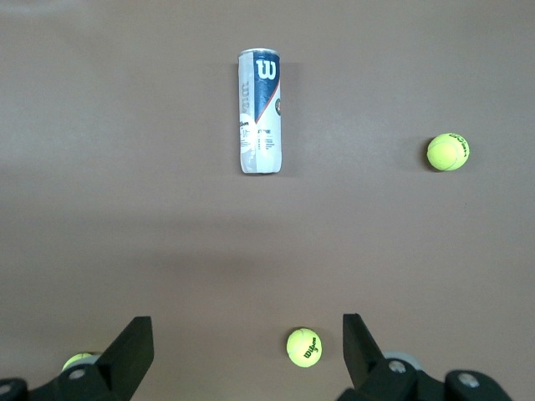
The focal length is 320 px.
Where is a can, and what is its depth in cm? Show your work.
Location: (259, 64)
Endpoints: (258, 48), (261, 173)
Size in pixels = sqrt((261 - 258)^2 + (173 - 48)^2) = 125 px
Actual size: about 20.6 cm
Depth = focal length * actual size / size in pixels = 320 * 20.6 / 125 = 52.7 cm
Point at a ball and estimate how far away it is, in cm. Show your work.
Location: (448, 150)
Endpoints: (448, 133), (448, 170)
Size in pixels = 170 - 133 = 37 px
Actual size: about 6.5 cm
Depth = focal length * actual size / size in pixels = 320 * 6.5 / 37 = 56.2 cm
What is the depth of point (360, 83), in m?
0.60
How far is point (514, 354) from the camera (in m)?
0.64
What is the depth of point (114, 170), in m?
0.65
